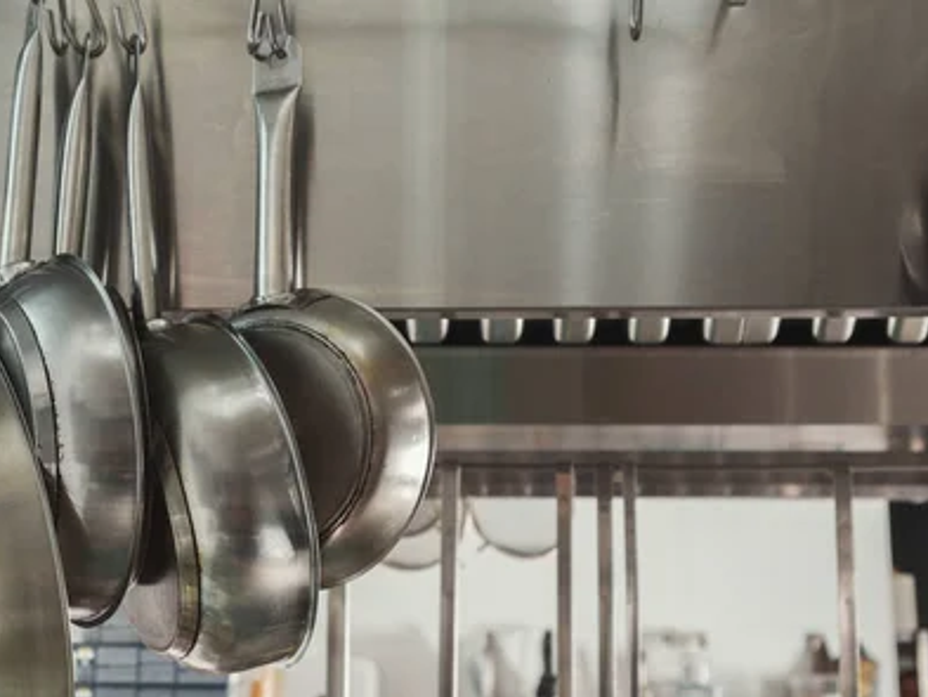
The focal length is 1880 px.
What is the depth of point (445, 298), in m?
1.374
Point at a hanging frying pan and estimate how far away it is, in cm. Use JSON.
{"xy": [216, 478], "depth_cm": 117.5}
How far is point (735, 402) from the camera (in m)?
1.560
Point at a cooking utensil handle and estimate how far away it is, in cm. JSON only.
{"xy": [848, 655], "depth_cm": 180.2}
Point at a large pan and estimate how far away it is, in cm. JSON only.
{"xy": [8, 565], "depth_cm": 108.7}
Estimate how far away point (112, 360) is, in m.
1.157
